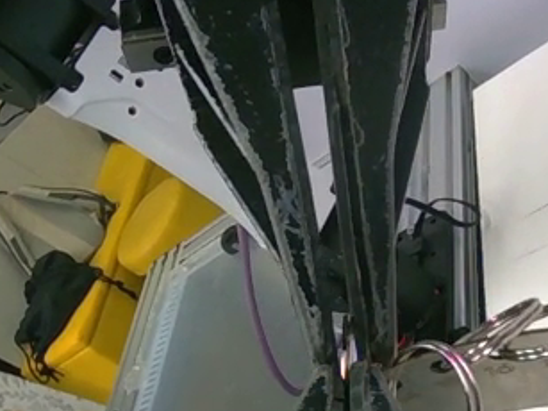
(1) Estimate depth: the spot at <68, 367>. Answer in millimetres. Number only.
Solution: 2498
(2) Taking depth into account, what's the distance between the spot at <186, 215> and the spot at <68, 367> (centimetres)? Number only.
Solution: 61.5
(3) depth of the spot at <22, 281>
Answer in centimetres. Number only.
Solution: 282.2
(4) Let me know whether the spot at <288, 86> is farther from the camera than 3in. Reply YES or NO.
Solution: YES
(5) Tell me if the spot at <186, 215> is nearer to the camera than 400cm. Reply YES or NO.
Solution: YES
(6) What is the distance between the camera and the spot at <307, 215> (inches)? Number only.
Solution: 5.8
